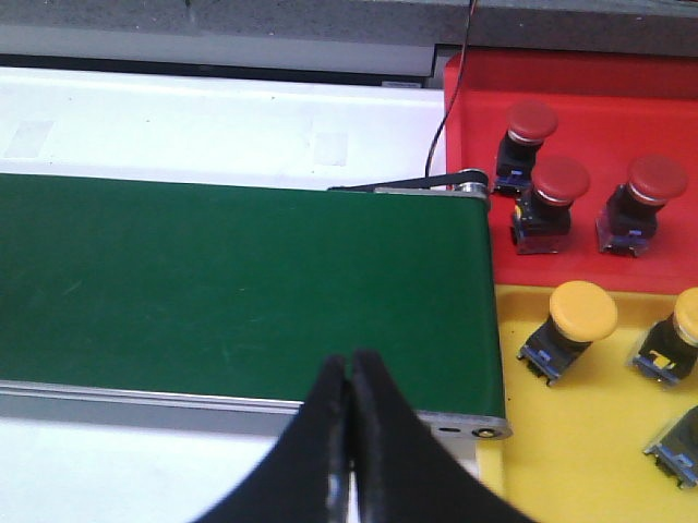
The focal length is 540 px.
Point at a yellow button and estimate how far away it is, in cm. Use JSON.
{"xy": [582, 309], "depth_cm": 30.8}
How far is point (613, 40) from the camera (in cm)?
46.1
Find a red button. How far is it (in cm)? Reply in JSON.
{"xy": [531, 119], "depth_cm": 39.5}
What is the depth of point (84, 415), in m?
0.358
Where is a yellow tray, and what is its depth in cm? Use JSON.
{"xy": [573, 463], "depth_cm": 33.4}
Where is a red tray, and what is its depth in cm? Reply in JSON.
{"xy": [624, 108], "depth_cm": 50.7}
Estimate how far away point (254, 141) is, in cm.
49.5
